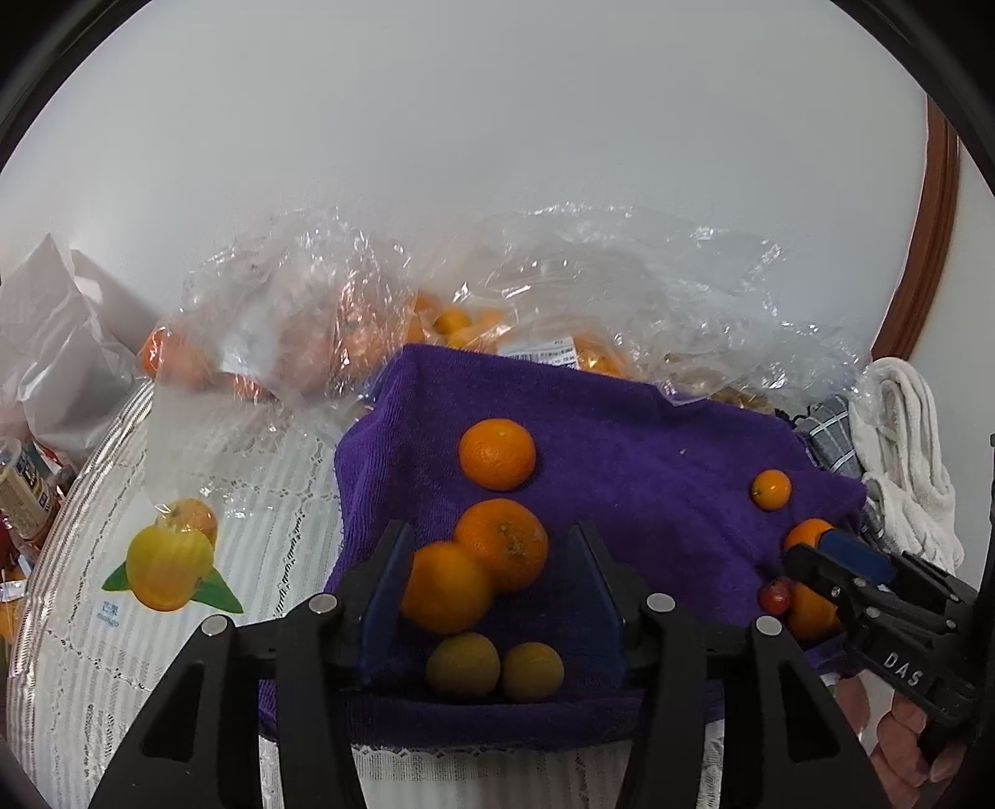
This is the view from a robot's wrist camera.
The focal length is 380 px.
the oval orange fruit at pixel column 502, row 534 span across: 4 centimeters.
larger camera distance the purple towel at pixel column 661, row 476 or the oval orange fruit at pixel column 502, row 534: The purple towel.
